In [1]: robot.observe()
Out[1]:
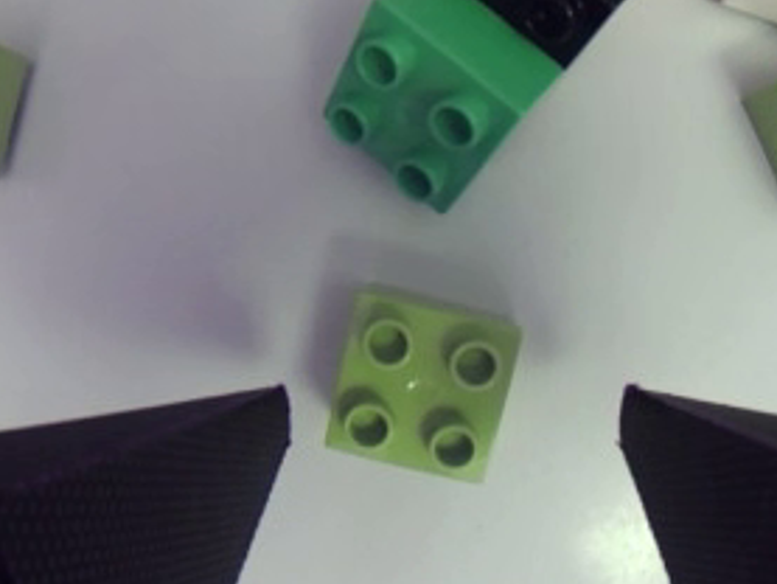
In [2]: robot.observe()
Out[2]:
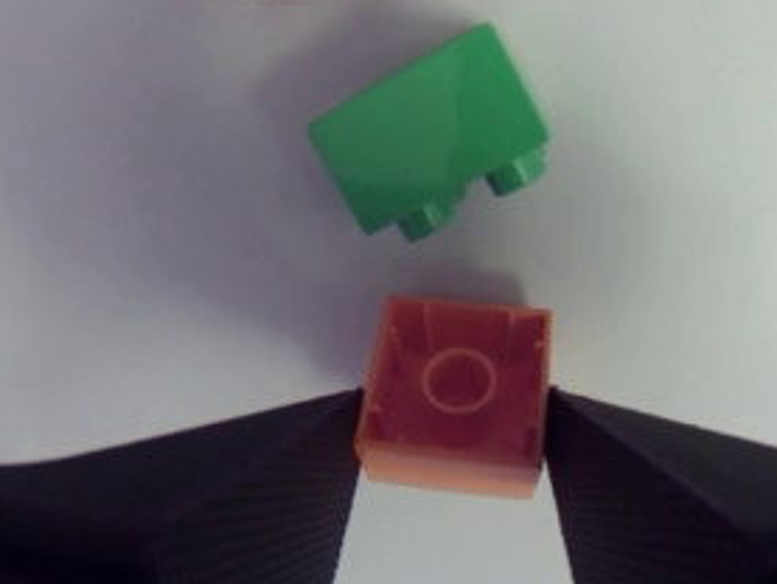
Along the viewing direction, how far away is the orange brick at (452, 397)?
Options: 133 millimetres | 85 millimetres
133 millimetres
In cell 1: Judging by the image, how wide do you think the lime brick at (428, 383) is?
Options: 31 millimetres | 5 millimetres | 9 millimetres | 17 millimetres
31 millimetres
